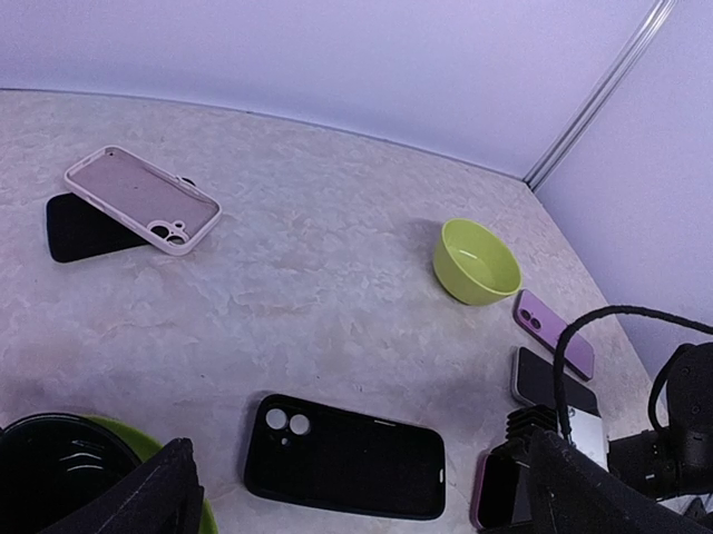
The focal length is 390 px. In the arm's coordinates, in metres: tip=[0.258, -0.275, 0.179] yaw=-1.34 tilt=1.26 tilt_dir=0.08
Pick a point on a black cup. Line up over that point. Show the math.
Black cup: at (50, 478)
Where the gripper would land: (246, 522)
Gap right in the image ≈ -0.118 m
Gap up in the image ≈ -0.008 m (measured parallel to the ground, though from here the point appears above the landing spot)
Image right, in the arm's axes = (cos(yaw), sin(yaw)) = (cos(-1.34), sin(-1.34)) = (0.229, -0.973)
Image up, in the arm's axes = (-sin(yaw), cos(yaw)) = (0.973, 0.229)
Move = gap right × image right + gap up × image up = -0.118 × (0.229, -0.973) + (-0.008) × (0.973, 0.229) = (-0.035, 0.113) m
New position = tip + move = (0.258, -0.275) + (-0.035, 0.113) = (0.223, -0.162) m
Distance to move = √((-0.035)² + 0.113²) = 0.118 m
Already lined up (within 0.02 m)? 0.118 ≥ 0.02, so no
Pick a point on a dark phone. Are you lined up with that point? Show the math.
Dark phone: at (535, 376)
Where the gripper would land: (246, 522)
Gap right in the image ≈ 0.288 m
Gap up in the image ≈ 0.157 m
Image right, in the arm's axes = (cos(yaw), sin(yaw)) = (cos(-1.34), sin(-1.34)) = (0.229, -0.973)
Image up, in the arm's axes = (-sin(yaw), cos(yaw)) = (0.973, 0.229)
Move = gap right × image right + gap up × image up = 0.288 × (0.229, -0.973) + 0.157 × (0.973, 0.229) = (0.219, -0.244) m
New position = tip + move = (0.258, -0.275) + (0.219, -0.244) = (0.477, -0.519) m
Distance to move = √(0.219² + (-0.244)²) = 0.328 m
Lined up (within 0.02 m)? 0.328 ≥ 0.02, so no
